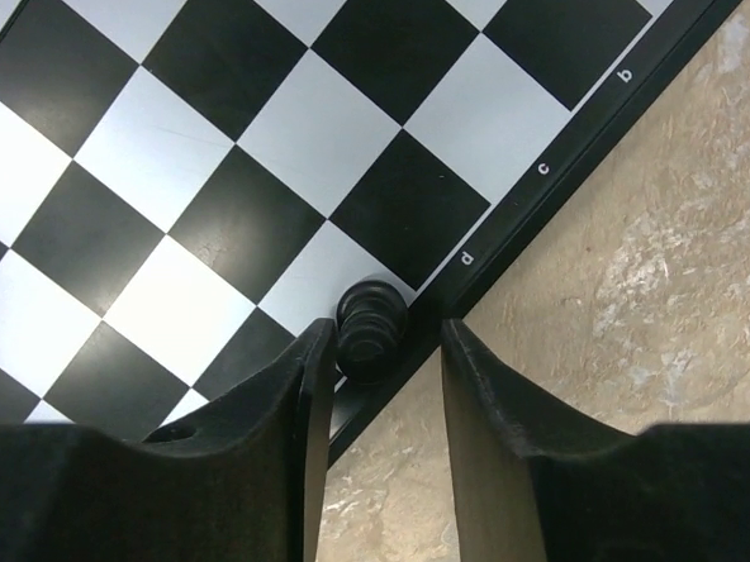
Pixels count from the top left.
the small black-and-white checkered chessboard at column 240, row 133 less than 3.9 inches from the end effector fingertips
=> yes
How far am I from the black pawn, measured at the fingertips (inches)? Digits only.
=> 0.5
